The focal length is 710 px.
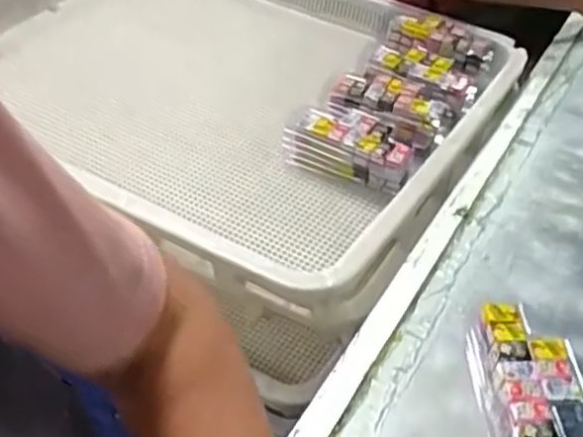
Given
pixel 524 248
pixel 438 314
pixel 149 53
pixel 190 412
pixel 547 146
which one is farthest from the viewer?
pixel 149 53

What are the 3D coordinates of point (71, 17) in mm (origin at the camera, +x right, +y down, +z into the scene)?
(-317, -290, 1053)

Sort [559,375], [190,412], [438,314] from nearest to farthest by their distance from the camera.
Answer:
[190,412] < [559,375] < [438,314]

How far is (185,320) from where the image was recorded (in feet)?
1.185

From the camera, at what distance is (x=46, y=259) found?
29.9 cm

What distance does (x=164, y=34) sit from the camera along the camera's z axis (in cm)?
106.2

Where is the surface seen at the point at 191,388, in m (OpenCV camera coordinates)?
(-0.050, 0.086, 0.355)

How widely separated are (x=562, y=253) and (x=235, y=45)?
59.0cm

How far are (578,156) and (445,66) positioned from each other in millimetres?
189

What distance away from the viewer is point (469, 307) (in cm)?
58.4

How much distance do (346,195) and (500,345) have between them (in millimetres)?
259

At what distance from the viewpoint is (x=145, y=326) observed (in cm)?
33.5

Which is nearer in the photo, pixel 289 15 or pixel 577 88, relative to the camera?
pixel 577 88

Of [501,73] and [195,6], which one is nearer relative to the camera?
[501,73]

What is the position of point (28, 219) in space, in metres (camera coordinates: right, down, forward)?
(-0.107, 0.001, 0.294)

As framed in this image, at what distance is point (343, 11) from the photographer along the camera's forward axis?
102.4cm

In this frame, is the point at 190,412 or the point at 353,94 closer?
the point at 190,412

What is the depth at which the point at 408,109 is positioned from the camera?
2.513 ft

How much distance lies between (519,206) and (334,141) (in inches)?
7.69

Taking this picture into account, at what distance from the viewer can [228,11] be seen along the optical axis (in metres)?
1.072

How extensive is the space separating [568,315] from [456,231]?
131mm

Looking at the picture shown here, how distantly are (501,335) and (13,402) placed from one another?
363 mm

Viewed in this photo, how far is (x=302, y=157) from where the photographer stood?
29.22 inches
